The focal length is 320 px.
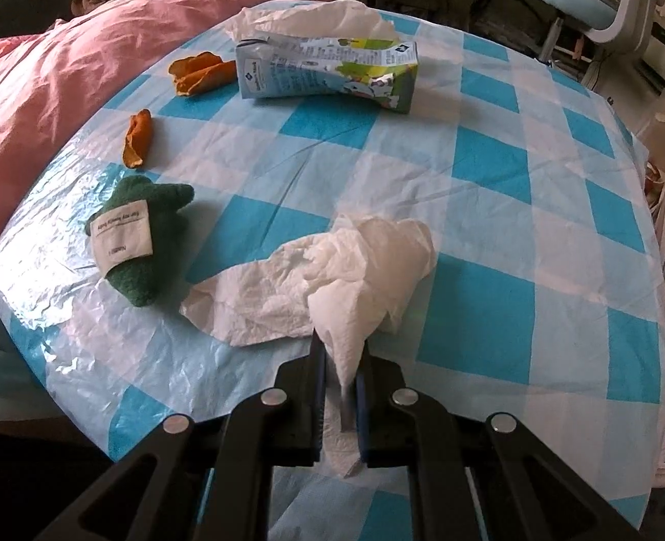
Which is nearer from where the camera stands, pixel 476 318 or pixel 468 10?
pixel 476 318

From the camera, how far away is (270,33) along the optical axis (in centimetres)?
17.9

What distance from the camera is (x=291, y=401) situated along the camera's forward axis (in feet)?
0.249

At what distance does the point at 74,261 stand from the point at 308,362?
15.6cm

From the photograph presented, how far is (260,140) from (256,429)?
0.561 ft

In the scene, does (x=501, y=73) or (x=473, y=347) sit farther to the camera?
(x=501, y=73)

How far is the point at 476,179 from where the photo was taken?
0.566 feet

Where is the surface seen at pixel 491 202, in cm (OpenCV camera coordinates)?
(9.2, -3.9, 16.4)

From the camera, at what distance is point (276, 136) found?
0.611 feet

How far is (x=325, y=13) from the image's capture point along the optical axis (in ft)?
0.597

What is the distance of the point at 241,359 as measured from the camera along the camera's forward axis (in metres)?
0.123

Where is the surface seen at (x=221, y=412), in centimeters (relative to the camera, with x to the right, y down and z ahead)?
(-4.4, 5.7, 11.2)

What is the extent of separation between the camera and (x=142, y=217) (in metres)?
0.127

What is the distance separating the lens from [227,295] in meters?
0.135

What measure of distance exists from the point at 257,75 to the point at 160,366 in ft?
0.599

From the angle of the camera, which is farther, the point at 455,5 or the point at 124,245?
the point at 455,5

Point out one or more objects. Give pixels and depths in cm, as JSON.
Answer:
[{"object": "green toy", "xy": [145, 234], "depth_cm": 12.4}, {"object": "single peel", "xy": [137, 138], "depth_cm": 17.1}, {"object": "carton", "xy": [326, 70], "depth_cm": 16.9}]

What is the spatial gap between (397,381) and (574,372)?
0.356 ft
